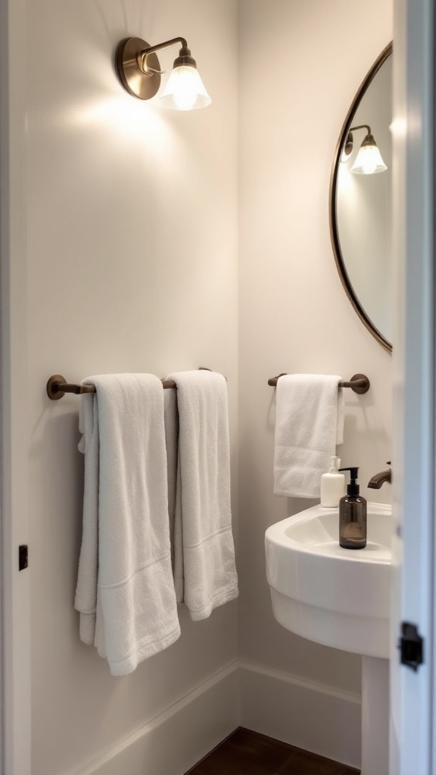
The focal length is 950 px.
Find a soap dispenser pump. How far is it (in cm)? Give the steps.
Position in the image: (352, 515)
Edge pixels: (352, 467), (352, 548)
Apparent span = 548 - 467 = 81 px
Actual span ≈ 15.8 cm
Depth = focal length × actual span / apparent span = 950 × 15.8 / 81 = 185.3 cm
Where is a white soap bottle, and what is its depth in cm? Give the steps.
Position in the image: (332, 485)
Edge pixels: (330, 508), (336, 457)
Apparent span = √((336 - 330)² + (508 - 457)²) = 51 px
Actual span ≈ 10.8 cm
Depth = focal length × actual span / apparent span = 950 × 10.8 / 51 = 201.2 cm
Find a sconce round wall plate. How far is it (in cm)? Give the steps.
Position in the image: (134, 69)
Edge pixels: (125, 38), (149, 98)
Apparent span = √((149 - 125)² + (98 - 38)²) = 65 px
Actual span ≈ 13.2 cm
Depth = focal length × actual span / apparent span = 950 × 13.2 / 65 = 192.9 cm
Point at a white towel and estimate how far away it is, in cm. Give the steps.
Position in the image: (126, 523)
Edge pixels: (123, 375), (128, 672)
Apparent span = √((128 - 123)² + (672 - 375)²) = 297 px
Actual span ≈ 56.0 cm
Depth = focal length × actual span / apparent span = 950 × 56.0 / 297 = 179.1 cm
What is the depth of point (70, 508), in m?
1.806
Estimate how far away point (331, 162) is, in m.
2.145
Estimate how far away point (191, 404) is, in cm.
197.0
